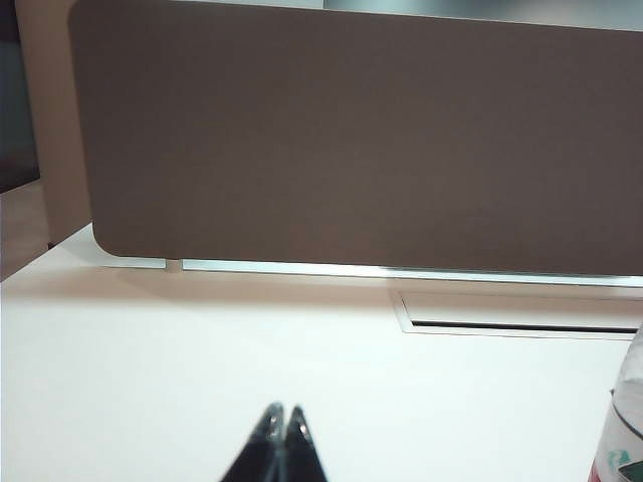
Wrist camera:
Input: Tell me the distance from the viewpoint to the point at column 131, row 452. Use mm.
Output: 336 millimetres
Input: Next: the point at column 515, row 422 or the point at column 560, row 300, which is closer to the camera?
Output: the point at column 515, row 422
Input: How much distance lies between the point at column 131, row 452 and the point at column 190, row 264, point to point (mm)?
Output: 351 millimetres
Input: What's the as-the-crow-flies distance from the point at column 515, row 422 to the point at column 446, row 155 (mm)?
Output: 325 millimetres
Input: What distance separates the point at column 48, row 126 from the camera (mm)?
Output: 1402 millimetres
